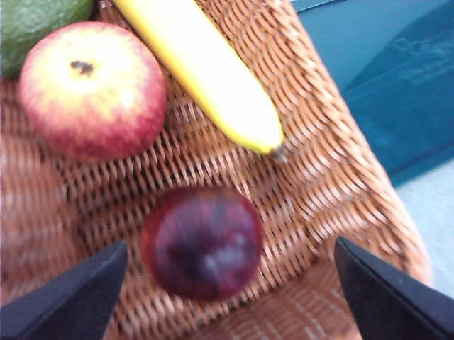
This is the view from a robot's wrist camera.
Question: How far into the scene is the banana at (206,71), counting from the camera, in cm?
Answer: approx. 19cm

Question: Would the red-yellow fruit at (93,88) go between two walls 10cm apart?
Answer: yes

Question: Can you tell how far the plum at (202,241) is from the camera, in cm?
Answer: approx. 14cm

